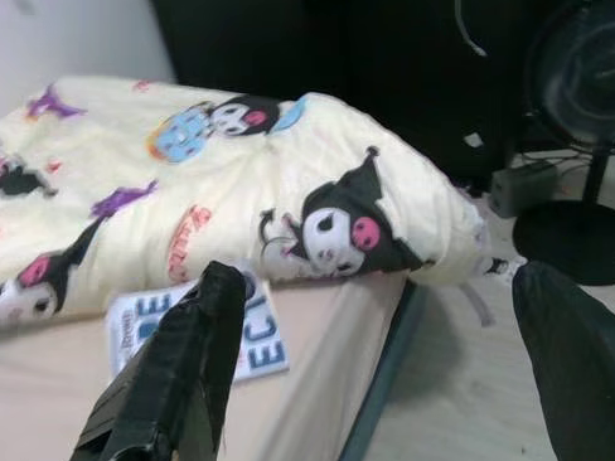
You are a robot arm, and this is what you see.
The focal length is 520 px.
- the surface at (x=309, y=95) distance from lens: 31.6 inches
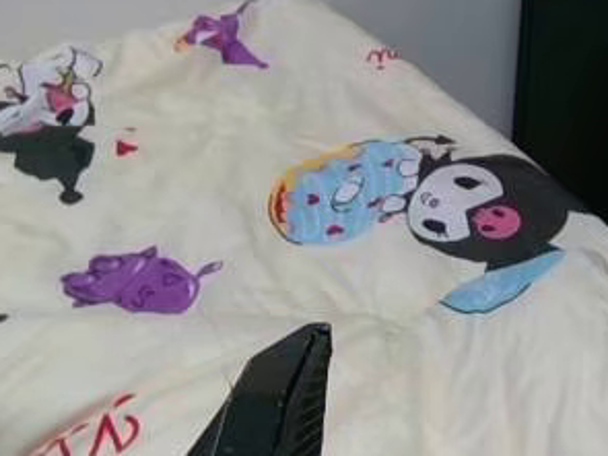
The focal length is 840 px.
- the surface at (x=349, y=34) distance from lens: 37.1 inches
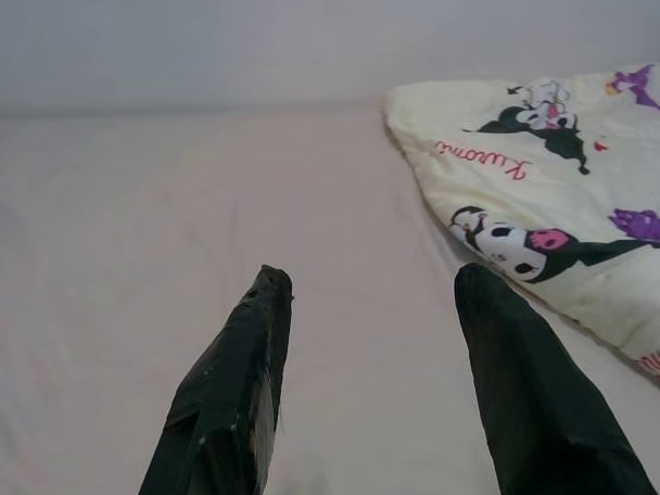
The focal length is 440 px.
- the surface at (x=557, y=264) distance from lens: 20.3 inches
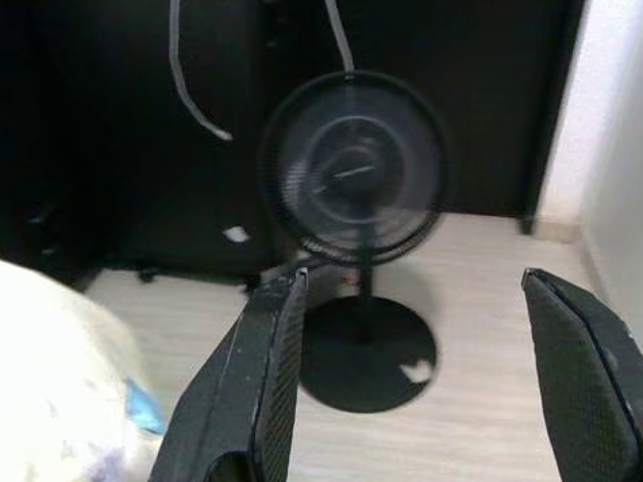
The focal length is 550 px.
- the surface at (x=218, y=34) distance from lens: 38.7 inches
